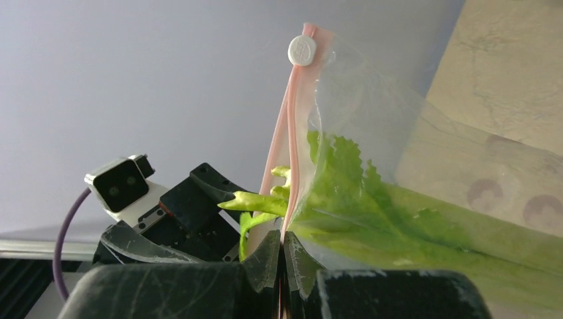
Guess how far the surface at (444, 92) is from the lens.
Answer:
about 18.7in
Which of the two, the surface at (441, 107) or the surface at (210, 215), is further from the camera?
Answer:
the surface at (441, 107)
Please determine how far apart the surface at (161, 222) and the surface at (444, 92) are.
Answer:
about 18.3in
